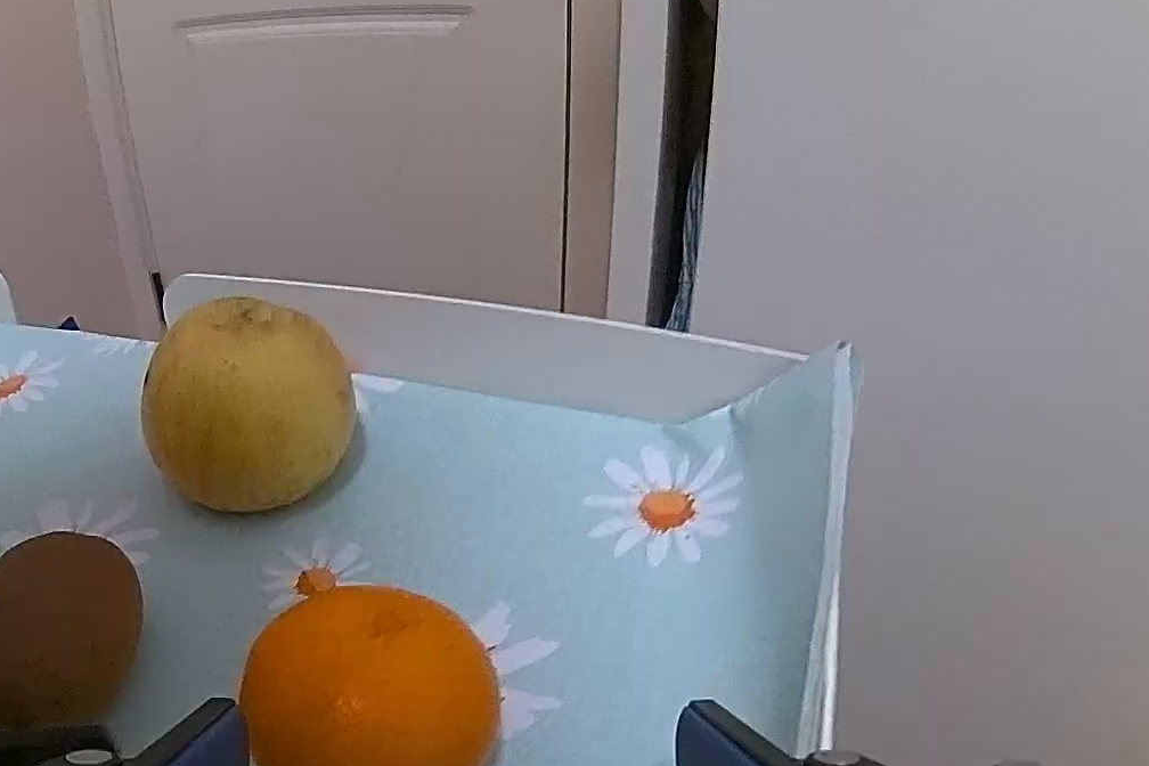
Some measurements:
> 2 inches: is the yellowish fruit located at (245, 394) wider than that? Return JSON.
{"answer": true}
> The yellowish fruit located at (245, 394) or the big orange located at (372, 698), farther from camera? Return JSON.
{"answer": "yellowish fruit"}
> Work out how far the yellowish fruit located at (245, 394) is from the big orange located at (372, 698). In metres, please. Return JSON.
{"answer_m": 0.114}
